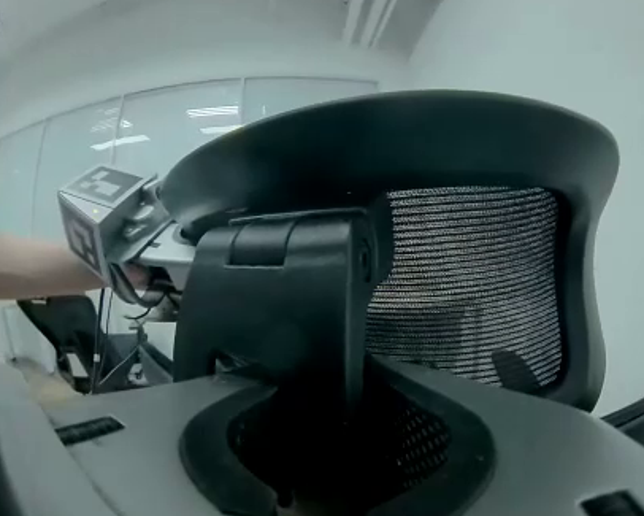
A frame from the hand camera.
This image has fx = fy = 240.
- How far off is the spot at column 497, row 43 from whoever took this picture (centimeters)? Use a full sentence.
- The depth of the spot at column 497, row 43 is 67.5 cm.
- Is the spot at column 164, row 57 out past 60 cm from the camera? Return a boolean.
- true
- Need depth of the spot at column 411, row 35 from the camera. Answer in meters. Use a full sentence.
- Along the camera's viewing axis, the spot at column 411, row 35 is 1.406 m out.
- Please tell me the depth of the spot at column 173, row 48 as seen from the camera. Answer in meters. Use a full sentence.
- The spot at column 173, row 48 is at a depth of 1.416 m.
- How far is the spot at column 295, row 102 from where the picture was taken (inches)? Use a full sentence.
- From the lens, the spot at column 295, row 102 is about 61.5 in away.
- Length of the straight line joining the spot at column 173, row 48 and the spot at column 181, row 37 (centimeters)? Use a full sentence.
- In the real scene, the spot at column 173, row 48 and the spot at column 181, row 37 are separated by 12.7 cm, point to point.
